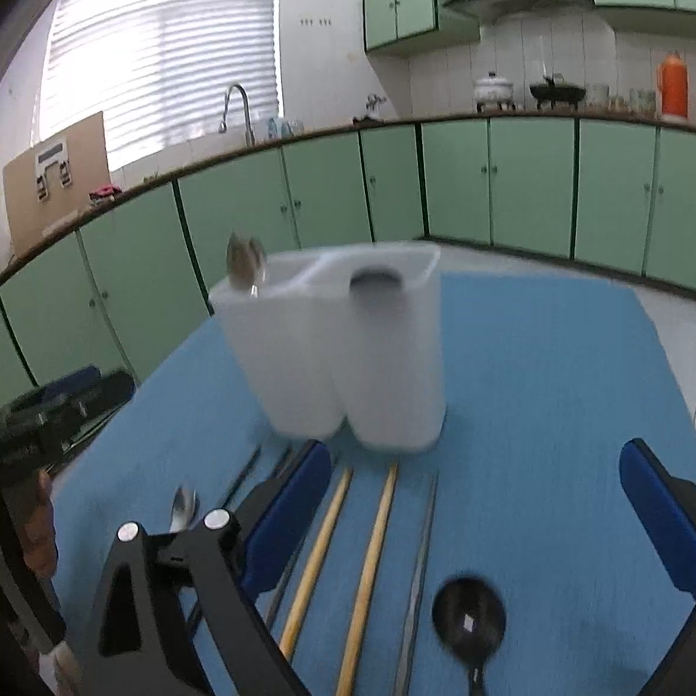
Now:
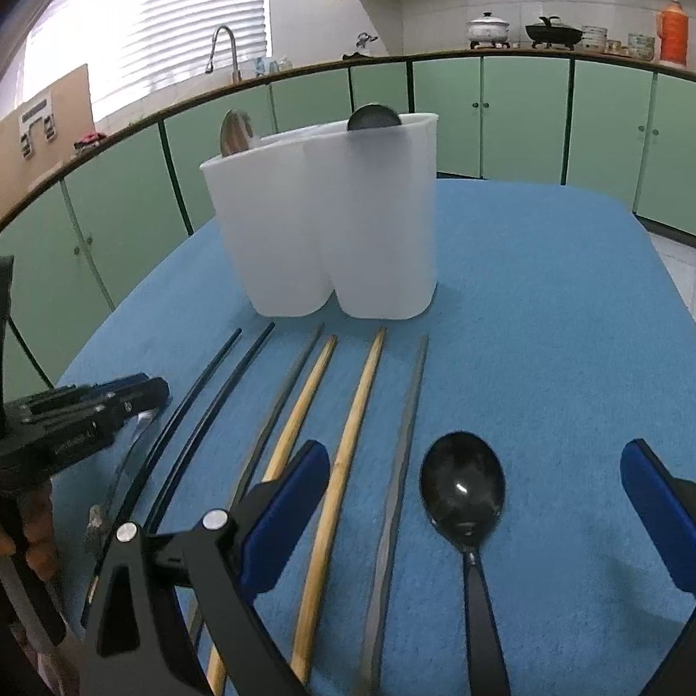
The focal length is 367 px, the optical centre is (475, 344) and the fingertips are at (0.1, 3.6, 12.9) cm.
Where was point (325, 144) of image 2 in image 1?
[332, 298]
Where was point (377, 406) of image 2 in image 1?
[393, 541]
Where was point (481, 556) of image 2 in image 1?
[484, 672]
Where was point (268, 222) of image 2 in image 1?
[282, 361]
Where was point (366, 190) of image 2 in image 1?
[376, 346]
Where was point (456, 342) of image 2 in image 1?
[466, 475]
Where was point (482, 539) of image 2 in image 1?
[485, 658]
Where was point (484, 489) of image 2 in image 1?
[488, 625]
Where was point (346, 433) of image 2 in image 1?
[367, 565]
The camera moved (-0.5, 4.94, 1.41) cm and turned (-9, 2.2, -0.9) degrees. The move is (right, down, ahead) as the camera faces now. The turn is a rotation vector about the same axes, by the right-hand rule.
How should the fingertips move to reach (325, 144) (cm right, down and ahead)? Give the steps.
In image 1: (332, 298)
Lens distortion: too large to triangulate
Depth by eye ≈ 15.5 cm
Right of the camera ≈ -7.6 cm
Down from the camera ≈ -10.2 cm
From the fingertips = (right, down, depth) - fingertips = (-7.6, -10.2, 15.5) - (0.1, 3.6, 12.9) = (-7.7, -13.8, 2.6) cm
Between the fingers? no
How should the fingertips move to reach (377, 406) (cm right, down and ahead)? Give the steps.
In image 1: (393, 541)
Lens distortion: too large to triangulate
Depth by eye ≈ 18.2 cm
Right of the camera ≈ -5.1 cm
Down from the camera ≈ 3.2 cm
From the fingertips = (right, down, depth) - fingertips = (-5.1, 3.2, 18.2) - (0.1, 3.6, 12.9) = (-5.2, -0.4, 5.3) cm
Between the fingers? no
